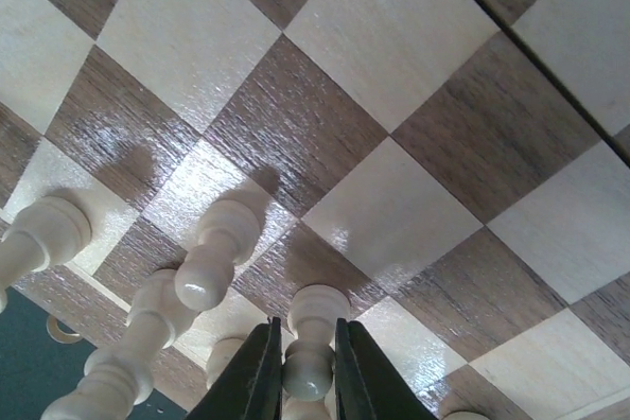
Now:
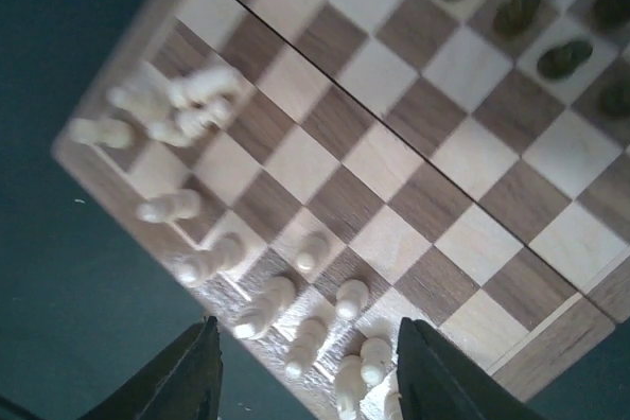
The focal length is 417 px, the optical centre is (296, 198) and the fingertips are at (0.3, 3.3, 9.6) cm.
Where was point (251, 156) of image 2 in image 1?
[59, 8]
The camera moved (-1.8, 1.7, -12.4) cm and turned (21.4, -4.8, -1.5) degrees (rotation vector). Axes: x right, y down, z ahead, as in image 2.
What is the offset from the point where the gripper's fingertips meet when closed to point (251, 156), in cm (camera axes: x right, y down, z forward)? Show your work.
In image 1: (59, 8)
Lens distortion: small
Corrected for the turn = (59, 8) rotated by (-21.4, 4.8, 1.5) degrees = (124, 175)
Shift in x = 124 − 251 = -127 px
Pixels from centre = 124 − 296 = -172 px
Depth = (focal length × move right − pixels from centre × move ahead) ÷ shift = (417 × (-1.8) − (-172) × (-12.4)) ÷ (-127) = (-750.6 − 2132.8) ÷ (-127) = -2883.4 ÷ (-127) = 22.7 cm
Right of the camera = (x − centre x) × depth ÷ focal length = (251 − 296) × 22.7 ÷ 417 = -2.4 cm
Down from the camera = (y − centre y) × depth ÷ focal length = (156 − 198) × 22.7 ÷ 417 = -2.3 cm
Offset = (right, down, depth) − fingertips = (-2.4, -2.3, 22.7) − (0.3, 3.3, 9.6) = (-2.7, -5.6, 13.1) cm
Would the fingertips close on that exact spot? no
